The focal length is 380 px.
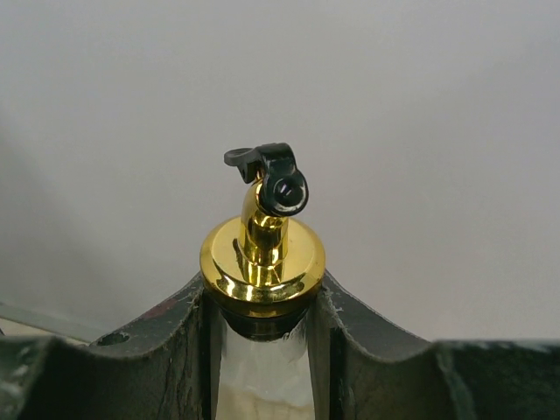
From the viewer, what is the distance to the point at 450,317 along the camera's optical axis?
39.8 cm

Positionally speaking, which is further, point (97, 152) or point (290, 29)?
point (97, 152)

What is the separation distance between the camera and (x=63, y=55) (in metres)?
0.343

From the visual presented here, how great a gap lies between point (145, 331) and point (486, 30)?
284 millimetres

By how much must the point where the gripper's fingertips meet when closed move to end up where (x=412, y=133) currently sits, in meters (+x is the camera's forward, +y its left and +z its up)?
(0.156, -0.112, 0.083)

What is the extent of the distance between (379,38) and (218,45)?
0.413ft

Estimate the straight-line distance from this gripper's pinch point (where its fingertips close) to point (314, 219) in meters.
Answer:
0.228

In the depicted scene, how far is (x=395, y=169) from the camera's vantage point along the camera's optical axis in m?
0.324

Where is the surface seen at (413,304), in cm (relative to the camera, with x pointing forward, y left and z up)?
(40.2, -14.2, -10.1)

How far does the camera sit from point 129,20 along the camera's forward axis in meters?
0.312

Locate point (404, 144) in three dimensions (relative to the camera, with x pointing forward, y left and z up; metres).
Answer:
(0.311, -0.102, 0.053)

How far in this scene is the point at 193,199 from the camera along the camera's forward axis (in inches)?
15.68

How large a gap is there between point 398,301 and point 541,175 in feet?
0.600

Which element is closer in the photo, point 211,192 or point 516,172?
point 516,172

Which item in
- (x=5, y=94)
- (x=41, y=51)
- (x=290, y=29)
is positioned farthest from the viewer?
(x=5, y=94)

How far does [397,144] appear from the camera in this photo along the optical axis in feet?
1.026

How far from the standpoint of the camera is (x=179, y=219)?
1.371 ft

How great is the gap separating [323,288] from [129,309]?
49.7 cm

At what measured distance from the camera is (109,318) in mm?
559

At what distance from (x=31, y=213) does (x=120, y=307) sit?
6.85 inches

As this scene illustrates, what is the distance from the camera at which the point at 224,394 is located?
124 mm

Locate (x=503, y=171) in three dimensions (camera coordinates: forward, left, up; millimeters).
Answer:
(302, -179, 31)

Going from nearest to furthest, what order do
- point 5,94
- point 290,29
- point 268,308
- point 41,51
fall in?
1. point 268,308
2. point 290,29
3. point 41,51
4. point 5,94

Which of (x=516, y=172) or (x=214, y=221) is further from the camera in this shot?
(x=214, y=221)

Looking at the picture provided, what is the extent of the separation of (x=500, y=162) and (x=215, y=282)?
28.5 cm

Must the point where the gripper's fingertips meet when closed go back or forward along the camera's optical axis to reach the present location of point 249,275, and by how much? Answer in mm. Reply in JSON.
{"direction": "back", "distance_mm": 56}

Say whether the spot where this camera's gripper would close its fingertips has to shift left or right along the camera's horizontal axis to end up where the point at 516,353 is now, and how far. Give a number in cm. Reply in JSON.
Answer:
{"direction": "right", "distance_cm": 2.7}
